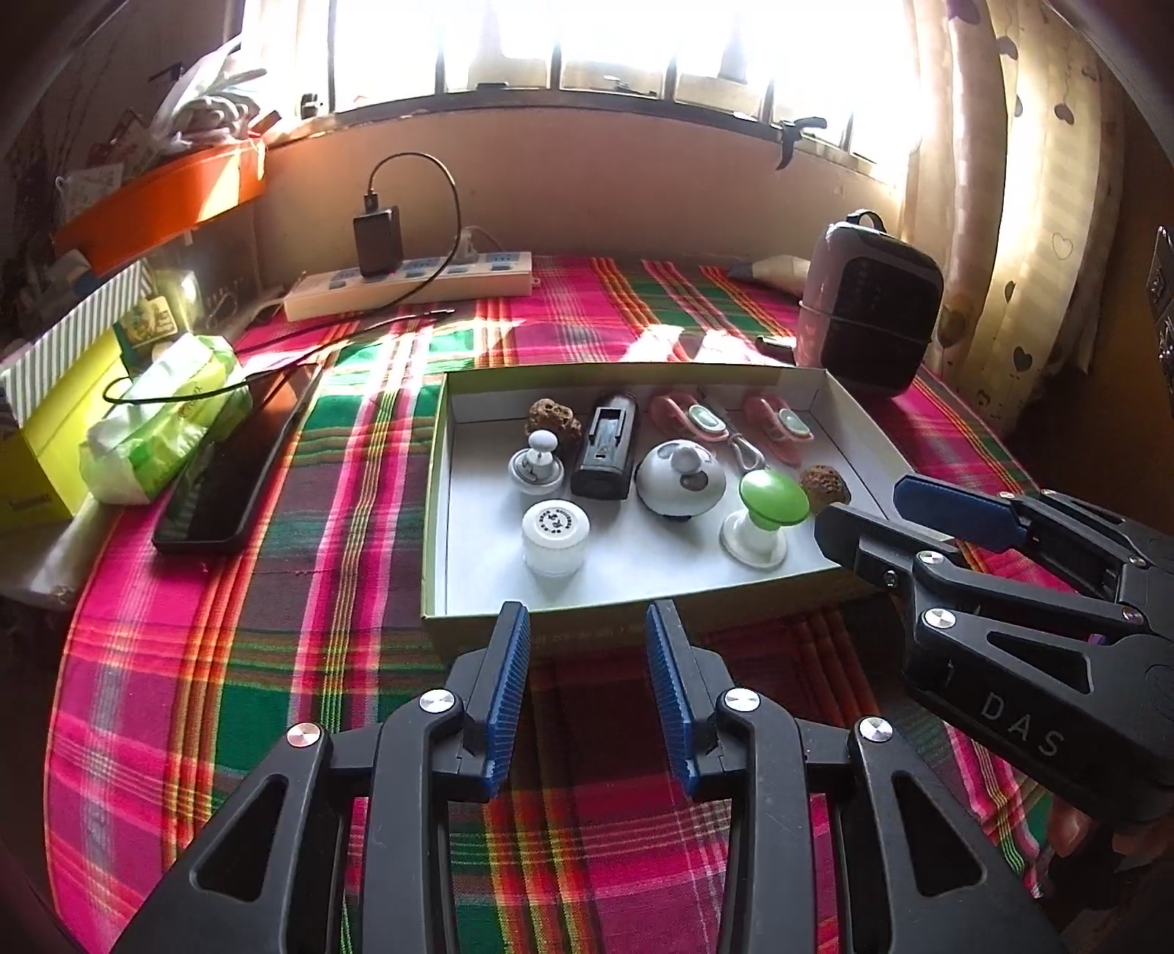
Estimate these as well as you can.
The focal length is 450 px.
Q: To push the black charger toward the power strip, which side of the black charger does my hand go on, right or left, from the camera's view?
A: right
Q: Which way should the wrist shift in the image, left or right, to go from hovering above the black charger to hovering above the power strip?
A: left
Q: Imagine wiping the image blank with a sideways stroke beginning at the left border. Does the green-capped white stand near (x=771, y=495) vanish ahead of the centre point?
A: no
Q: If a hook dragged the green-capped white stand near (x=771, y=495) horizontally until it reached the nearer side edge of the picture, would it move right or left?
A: right
